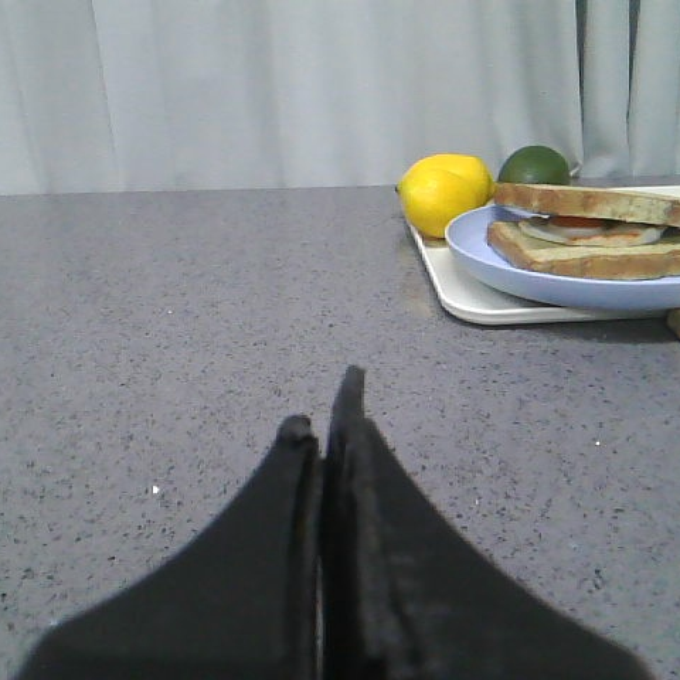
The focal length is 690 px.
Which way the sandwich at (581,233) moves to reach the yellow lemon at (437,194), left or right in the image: left.
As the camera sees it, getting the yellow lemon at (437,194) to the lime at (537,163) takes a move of 9.9 centimeters right, 3.6 centimeters up and 4.5 centimeters forward.
